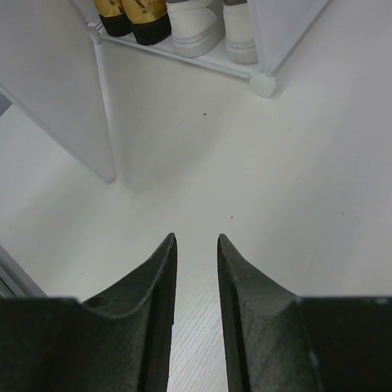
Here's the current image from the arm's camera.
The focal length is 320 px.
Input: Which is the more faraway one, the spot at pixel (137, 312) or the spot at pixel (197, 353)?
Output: spot at pixel (197, 353)
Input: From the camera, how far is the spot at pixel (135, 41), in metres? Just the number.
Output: 0.584
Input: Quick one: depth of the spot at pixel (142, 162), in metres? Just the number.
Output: 0.456
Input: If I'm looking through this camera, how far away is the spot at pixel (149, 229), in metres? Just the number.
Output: 0.401
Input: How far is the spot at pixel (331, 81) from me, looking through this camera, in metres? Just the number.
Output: 0.414
